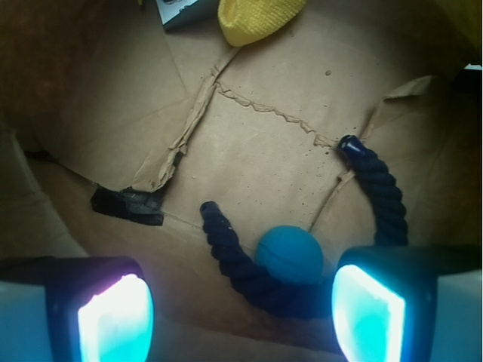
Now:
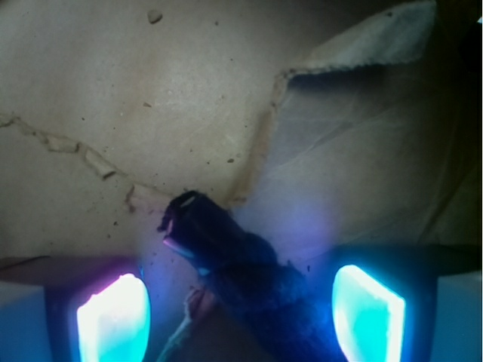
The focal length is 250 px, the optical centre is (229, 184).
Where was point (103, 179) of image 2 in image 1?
[307, 133]
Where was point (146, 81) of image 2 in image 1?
[324, 97]
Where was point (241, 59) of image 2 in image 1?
[360, 89]
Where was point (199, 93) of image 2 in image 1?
[344, 102]
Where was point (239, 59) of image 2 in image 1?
[360, 89]
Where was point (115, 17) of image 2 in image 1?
[312, 73]
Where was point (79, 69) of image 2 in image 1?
[299, 92]
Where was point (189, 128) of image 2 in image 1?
[339, 115]
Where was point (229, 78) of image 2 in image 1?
[355, 96]
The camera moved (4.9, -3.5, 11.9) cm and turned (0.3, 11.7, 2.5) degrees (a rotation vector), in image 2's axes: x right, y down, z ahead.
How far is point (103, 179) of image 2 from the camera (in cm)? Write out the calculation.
Same point in image 1: (307, 133)
Lens distortion: small
Without the rotation = (307, 133) rotated by (-0.3, -11.7, -2.5) degrees = (251, 134)
Parallax in x = 251 - 103 = 148 px
Pixels from centre = 251 - 229 = 22 px
Depth = (focal length * move right - pixels from centre * move ahead) / parallax = (250 * 4.9 - 22 * 11.9) / 148 = (1225 - 261.8) / 148 = 963.2 / 148 = 6.5 cm
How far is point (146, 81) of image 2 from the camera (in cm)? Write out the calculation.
Same point in image 1: (324, 97)
Lens distortion: small
Without the rotation = (324, 97) rotated by (-0.3, -11.7, -2.5) degrees = (265, 100)
Parallax in x = 265 - 146 = 119 px
Pixels from centre = 265 - 229 = 36 px
Depth = (focal length * move right - pixels from centre * move ahead) / parallax = (250 * 4.9 - 36 * 11.9) / 119 = (1225 - 428.4) / 119 = 796.6 / 119 = 6.7 cm
